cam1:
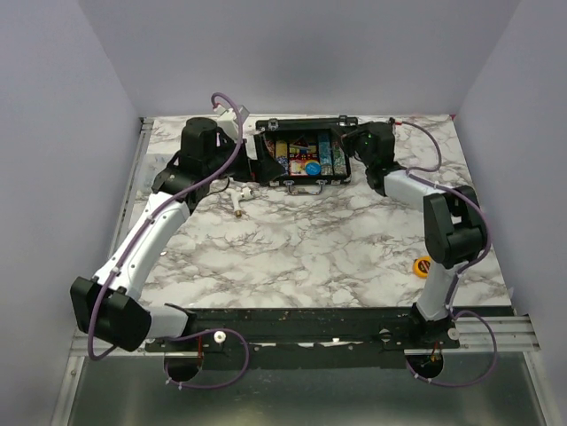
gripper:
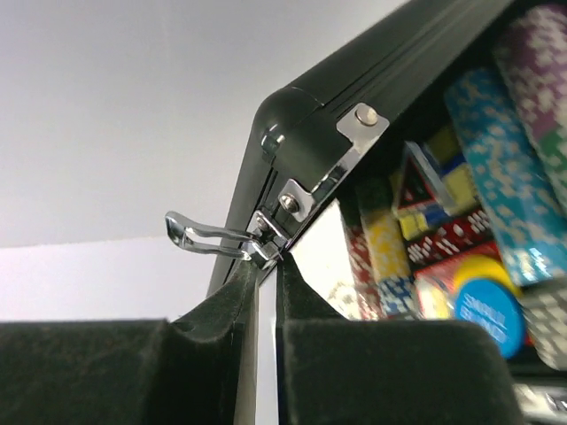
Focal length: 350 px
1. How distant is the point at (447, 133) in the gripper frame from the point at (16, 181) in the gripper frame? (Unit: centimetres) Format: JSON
{"answer_cm": 54.4}
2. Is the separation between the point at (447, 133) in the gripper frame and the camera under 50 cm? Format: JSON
{"answer": true}
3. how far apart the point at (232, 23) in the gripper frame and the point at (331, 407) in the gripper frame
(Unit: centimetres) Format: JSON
{"answer_cm": 34.4}
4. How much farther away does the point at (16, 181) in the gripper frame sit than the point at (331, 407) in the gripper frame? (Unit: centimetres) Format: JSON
{"answer_cm": 44.9}
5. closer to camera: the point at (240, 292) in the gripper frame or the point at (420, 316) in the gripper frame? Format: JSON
{"answer": "point at (240, 292) in the gripper frame"}
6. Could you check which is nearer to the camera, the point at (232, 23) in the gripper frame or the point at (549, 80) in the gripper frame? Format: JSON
{"answer": "point at (549, 80) in the gripper frame"}
